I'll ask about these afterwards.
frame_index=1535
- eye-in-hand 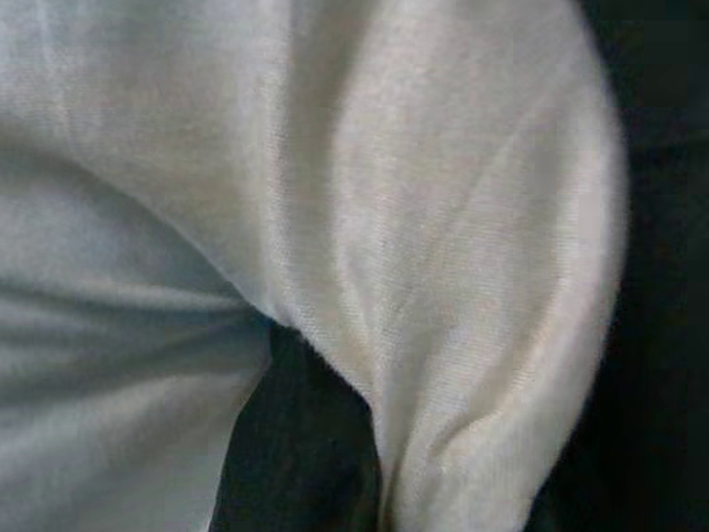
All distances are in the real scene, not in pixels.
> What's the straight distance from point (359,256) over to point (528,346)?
22 millimeters
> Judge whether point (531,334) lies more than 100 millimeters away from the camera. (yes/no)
no
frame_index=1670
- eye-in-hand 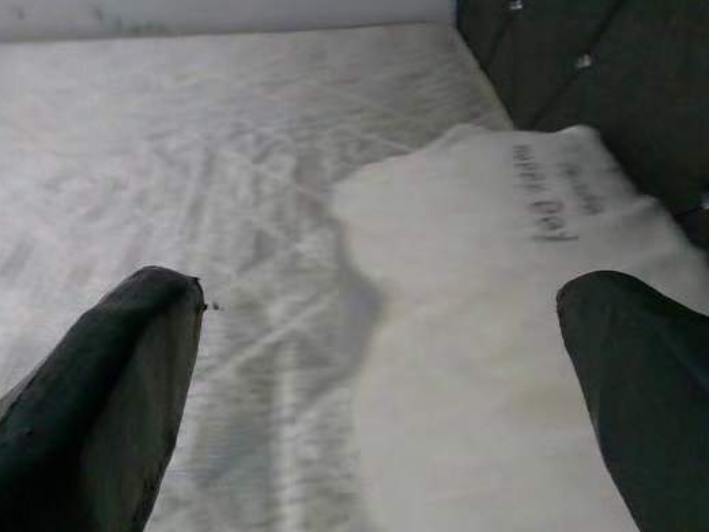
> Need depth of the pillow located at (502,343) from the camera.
379 millimeters
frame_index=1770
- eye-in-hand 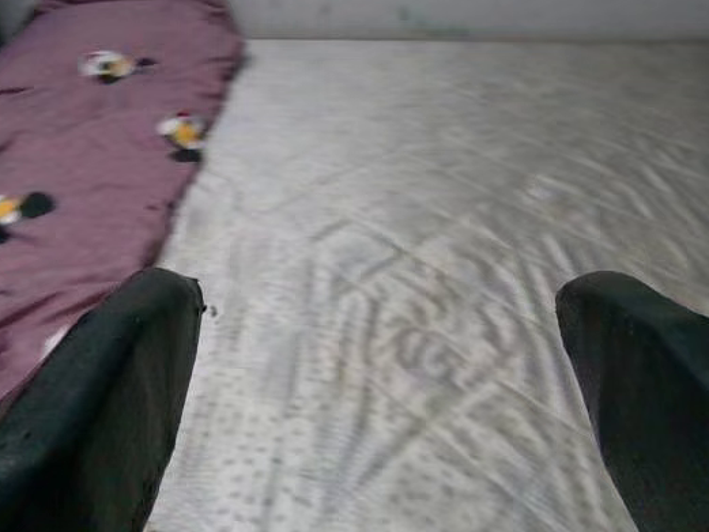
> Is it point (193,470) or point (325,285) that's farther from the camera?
point (325,285)
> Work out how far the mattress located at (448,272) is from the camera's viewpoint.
683 millimeters
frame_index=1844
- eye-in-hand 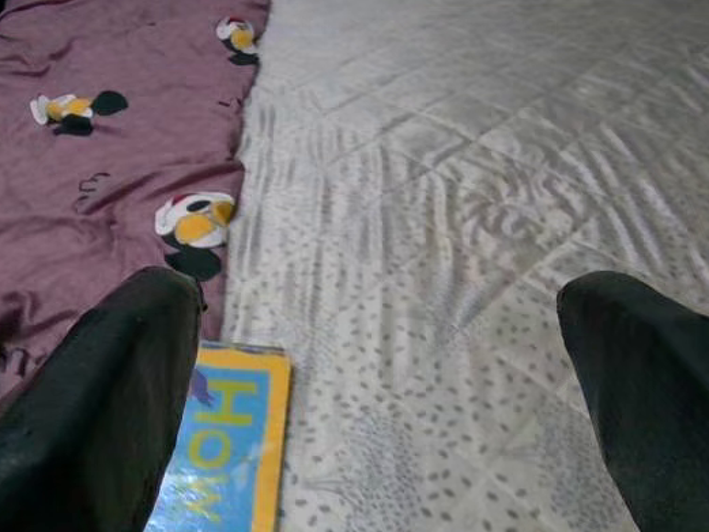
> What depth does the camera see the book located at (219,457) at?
419 millimeters
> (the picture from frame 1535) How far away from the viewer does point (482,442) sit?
61 millimeters
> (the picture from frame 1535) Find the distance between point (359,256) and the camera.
68 millimeters
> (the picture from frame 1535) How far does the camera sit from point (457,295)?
64 millimeters
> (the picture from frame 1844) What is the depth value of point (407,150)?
732 millimeters
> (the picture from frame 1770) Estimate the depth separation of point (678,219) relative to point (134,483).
706 millimeters
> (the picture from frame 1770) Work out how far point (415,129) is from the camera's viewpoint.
959 millimeters
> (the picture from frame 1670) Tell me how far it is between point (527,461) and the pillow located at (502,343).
83 millimeters
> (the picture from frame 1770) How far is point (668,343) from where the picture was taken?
74 millimeters
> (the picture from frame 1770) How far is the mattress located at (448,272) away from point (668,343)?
614 millimeters
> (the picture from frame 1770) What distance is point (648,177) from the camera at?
860 millimeters
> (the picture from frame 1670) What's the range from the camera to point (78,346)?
68 millimeters
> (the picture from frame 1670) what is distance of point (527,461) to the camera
320 millimeters
